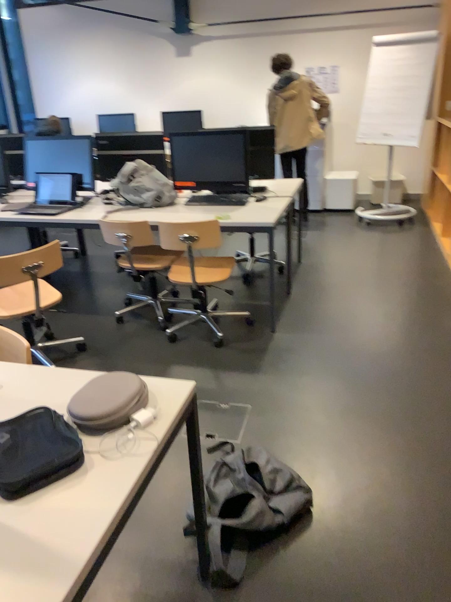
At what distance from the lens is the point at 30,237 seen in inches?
174

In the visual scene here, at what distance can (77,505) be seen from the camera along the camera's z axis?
97 centimetres

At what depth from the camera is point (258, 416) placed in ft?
7.89

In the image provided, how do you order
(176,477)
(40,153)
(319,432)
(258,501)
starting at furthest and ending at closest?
(40,153)
(319,432)
(176,477)
(258,501)

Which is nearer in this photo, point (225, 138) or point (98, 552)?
point (98, 552)

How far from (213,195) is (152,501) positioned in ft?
7.32

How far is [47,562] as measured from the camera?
855 millimetres

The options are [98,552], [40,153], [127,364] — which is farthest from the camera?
[40,153]

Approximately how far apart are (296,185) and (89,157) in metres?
1.66

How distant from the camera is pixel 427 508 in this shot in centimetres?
184

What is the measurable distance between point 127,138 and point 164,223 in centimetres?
135

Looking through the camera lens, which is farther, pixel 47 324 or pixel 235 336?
pixel 47 324

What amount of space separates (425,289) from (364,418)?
1705 millimetres

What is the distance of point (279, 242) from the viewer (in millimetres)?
3320

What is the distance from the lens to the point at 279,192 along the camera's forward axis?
3.61 metres

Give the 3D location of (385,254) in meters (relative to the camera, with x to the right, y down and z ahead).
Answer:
(1.43, -0.36, 4.45)

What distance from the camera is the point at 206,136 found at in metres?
3.41

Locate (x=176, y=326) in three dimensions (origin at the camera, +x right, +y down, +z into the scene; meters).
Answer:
(-0.32, 0.22, 3.33)

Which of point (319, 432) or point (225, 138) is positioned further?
point (225, 138)

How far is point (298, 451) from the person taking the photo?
2.16 meters

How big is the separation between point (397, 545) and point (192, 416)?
0.90 meters

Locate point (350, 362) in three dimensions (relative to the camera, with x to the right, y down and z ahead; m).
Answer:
(0.70, 0.38, 2.80)

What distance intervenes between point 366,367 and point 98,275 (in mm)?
2536
